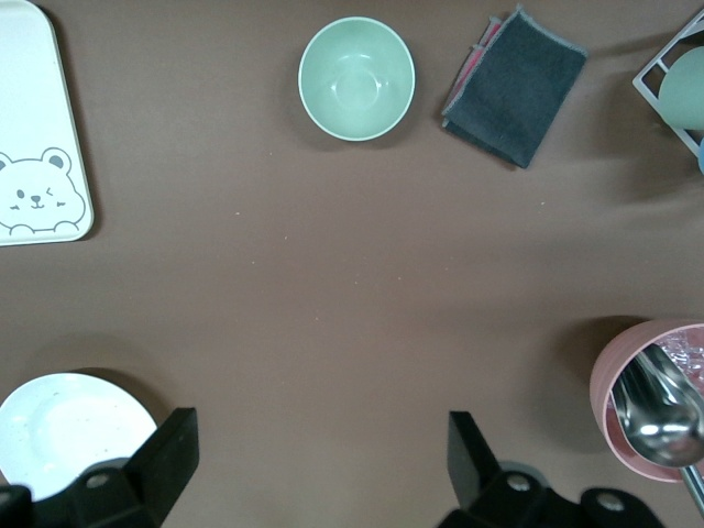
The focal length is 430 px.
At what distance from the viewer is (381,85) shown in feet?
1.556

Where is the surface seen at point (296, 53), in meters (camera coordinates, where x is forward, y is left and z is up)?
(0.481, 0.067, 0.242)

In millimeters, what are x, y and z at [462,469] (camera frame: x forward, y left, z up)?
(128, -32, -61)

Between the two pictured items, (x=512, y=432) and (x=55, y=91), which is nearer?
(x=55, y=91)

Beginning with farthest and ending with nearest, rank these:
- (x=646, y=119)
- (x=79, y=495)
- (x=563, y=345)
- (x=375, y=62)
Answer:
(x=563, y=345) > (x=646, y=119) > (x=375, y=62) > (x=79, y=495)

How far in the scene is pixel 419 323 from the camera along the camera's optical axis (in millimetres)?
554

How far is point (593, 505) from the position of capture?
96mm

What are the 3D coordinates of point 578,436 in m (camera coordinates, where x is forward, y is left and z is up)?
(0.589, -0.311, -0.238)

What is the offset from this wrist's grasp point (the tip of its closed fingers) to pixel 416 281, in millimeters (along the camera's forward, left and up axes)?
(377, -88, 40)

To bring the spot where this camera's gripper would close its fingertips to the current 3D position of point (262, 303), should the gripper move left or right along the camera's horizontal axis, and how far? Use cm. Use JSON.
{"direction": "left", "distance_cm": 10.8}

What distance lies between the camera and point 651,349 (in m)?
0.502

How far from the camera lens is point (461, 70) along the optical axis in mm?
483

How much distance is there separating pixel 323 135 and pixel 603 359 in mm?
430

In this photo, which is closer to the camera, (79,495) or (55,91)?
(79,495)

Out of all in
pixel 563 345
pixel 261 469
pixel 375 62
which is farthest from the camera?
pixel 261 469

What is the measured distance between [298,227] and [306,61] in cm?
18.7

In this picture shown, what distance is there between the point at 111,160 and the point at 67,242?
12.2cm

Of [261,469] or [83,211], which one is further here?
[261,469]

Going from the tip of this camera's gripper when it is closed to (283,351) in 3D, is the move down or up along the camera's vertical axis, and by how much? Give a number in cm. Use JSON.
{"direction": "down", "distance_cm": 5.4}

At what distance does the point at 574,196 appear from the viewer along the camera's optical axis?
515 mm

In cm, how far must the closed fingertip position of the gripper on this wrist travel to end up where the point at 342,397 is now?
43.2

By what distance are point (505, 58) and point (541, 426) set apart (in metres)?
0.476

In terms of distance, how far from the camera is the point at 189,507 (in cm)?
62.2

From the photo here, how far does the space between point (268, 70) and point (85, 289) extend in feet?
1.189

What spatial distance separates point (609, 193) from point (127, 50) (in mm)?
592

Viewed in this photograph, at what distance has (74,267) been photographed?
0.540 meters

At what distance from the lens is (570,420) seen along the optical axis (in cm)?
58.3
